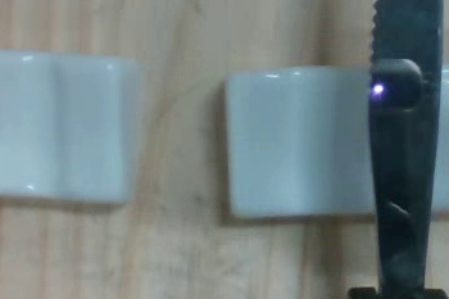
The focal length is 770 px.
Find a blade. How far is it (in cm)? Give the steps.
Pixel: (407, 36)
Edges: (370, 91), (439, 94)
Size in pixels = sqrt((439 - 370)**2 + (94 - 91)**2) = 69 px
Actual size ~ 1.5 cm
Depth = focal length * actual size / size in pixels = 770 * 1.5 / 69 = 16.7 cm
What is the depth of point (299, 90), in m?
0.225
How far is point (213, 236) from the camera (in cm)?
24.8
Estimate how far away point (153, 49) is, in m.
0.245
